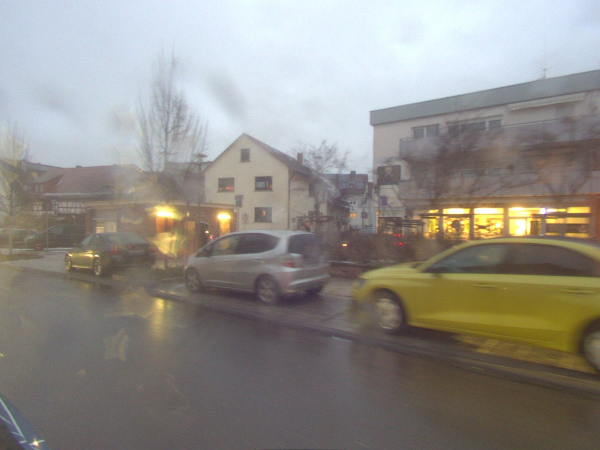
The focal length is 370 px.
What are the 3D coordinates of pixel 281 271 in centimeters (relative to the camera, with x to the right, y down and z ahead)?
(-37, 88, 726)

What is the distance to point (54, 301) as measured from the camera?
818 cm

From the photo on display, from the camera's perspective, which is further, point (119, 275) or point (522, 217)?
point (522, 217)

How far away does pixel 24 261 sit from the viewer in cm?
1916

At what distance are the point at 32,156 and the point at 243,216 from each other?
1469 centimetres

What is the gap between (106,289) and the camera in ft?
33.4

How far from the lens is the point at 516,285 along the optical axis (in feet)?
14.1

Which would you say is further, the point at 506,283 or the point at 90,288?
the point at 90,288

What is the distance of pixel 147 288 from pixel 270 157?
23.7m

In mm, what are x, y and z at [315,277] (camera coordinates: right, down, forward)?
(327, 1037, 7609)

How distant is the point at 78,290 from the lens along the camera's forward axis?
994 centimetres

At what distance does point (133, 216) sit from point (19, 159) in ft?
24.5

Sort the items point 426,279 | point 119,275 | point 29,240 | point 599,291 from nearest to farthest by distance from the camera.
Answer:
point 599,291 → point 426,279 → point 119,275 → point 29,240

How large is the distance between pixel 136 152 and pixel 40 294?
4596mm

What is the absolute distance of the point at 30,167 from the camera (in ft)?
66.0

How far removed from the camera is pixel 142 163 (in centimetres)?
1151

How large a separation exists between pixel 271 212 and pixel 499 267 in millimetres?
28715

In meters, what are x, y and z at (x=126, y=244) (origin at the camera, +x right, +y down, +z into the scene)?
(-5.69, 0.61, 12.29)

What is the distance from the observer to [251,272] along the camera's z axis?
7.70 m

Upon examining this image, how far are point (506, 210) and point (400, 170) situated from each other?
740 centimetres

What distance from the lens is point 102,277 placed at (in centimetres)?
1230

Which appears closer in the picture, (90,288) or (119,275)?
(90,288)

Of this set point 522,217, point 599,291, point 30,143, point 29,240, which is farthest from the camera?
point 29,240
